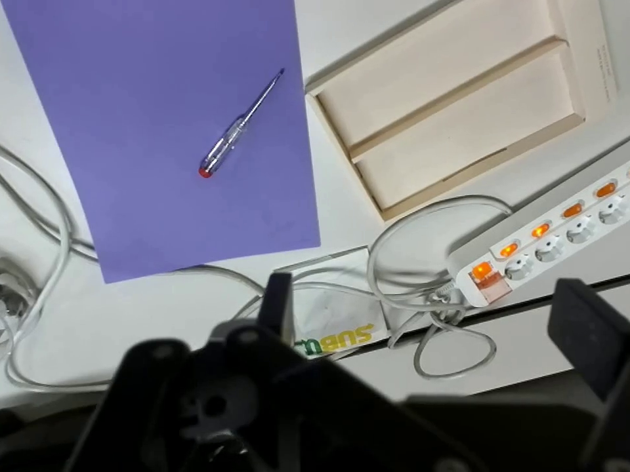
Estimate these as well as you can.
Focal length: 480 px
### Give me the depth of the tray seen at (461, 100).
Roughly 501 millimetres

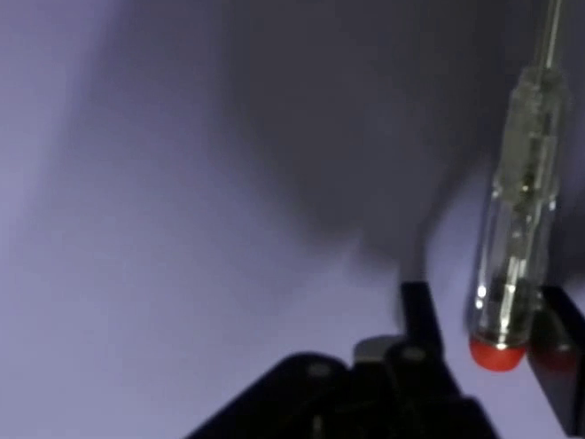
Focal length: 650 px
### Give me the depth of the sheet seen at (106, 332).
Roughly 195 millimetres

